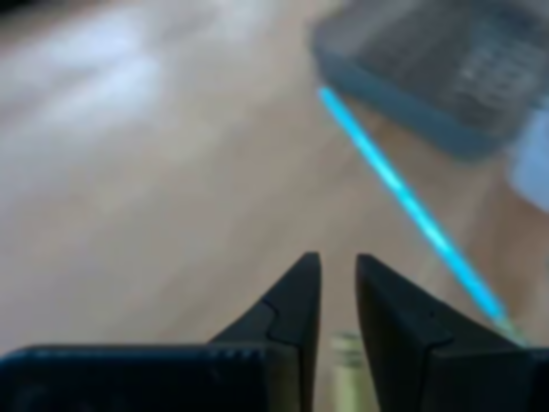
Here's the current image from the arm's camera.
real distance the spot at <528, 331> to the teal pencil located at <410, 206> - 0.08 metres
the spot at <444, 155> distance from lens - 0.21 metres
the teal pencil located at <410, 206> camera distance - 0.19 metres
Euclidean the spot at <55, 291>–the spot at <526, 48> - 0.33 metres
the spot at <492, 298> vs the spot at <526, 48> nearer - the spot at <492, 298>
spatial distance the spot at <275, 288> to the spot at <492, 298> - 0.13 metres
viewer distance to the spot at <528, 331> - 0.15 metres
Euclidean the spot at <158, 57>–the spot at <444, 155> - 0.19 metres
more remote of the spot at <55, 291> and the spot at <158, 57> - the spot at <158, 57>
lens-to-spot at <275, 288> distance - 0.08 metres
